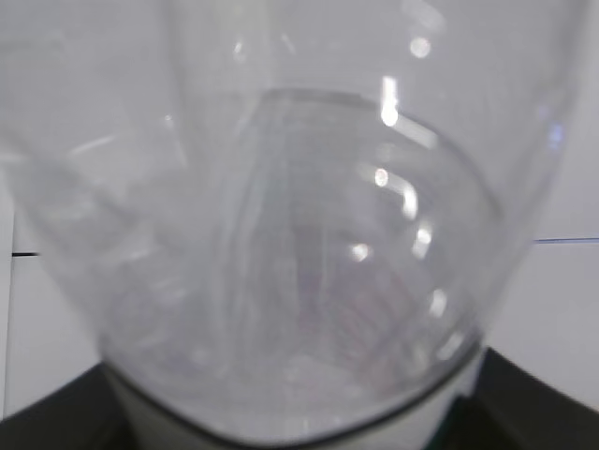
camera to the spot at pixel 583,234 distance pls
0.276 m.

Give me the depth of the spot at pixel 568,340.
0.251 m.

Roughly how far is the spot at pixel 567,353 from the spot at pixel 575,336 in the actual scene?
0.011 m.

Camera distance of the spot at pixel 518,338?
0.253 m.

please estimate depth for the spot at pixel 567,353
0.248 m.

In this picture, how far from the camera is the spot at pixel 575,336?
0.252 m.

